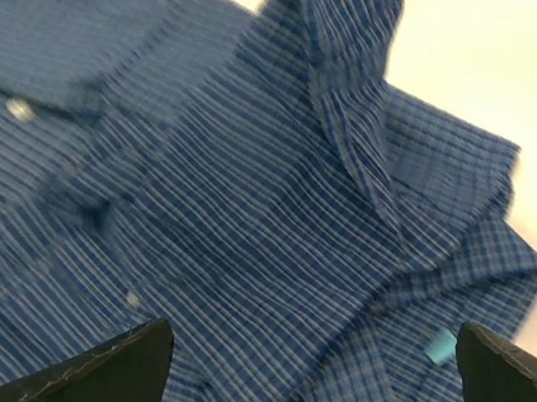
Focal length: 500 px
**Sweeping sideways from the photo's centre, which direction gets you to the edge without ever passing the white button at (x=19, y=107), left or right?**
right

**Suppose the white button at (x=19, y=107) is slid to the right in the camera's view while the gripper stays still. Relative to the gripper, is the white button at (x=19, y=107) moving toward it or away from it?**
toward it

